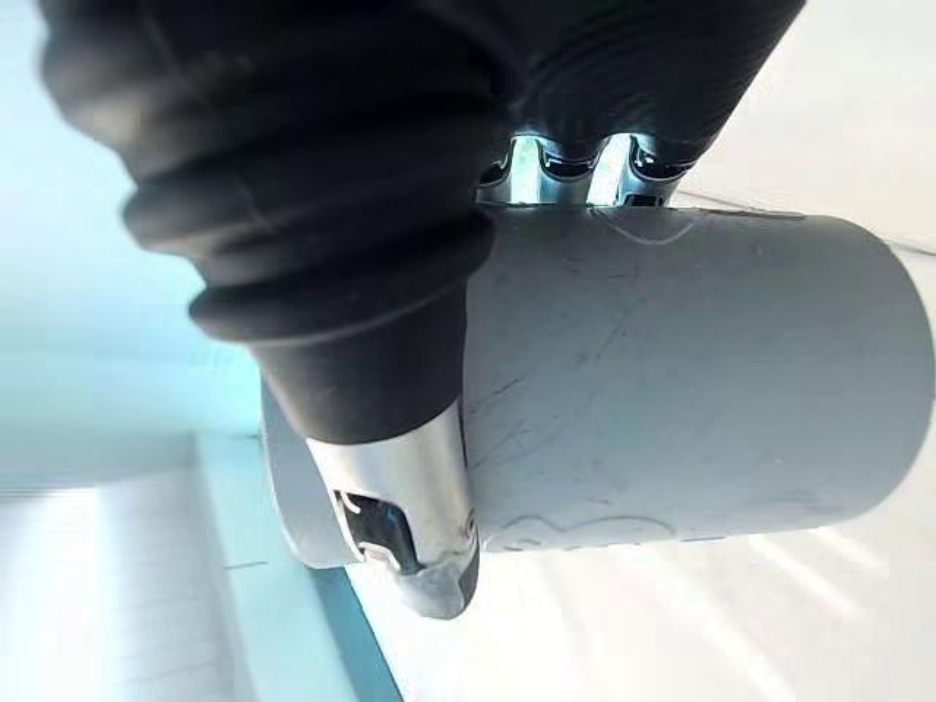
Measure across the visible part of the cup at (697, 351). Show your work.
Actual size ≈ 7.3 cm
Edge pixels: (697, 209), (697, 538)
Size in pixels = 538 − 209 = 329 px
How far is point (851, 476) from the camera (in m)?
0.093
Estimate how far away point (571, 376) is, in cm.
8.5
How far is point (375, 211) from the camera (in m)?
0.051
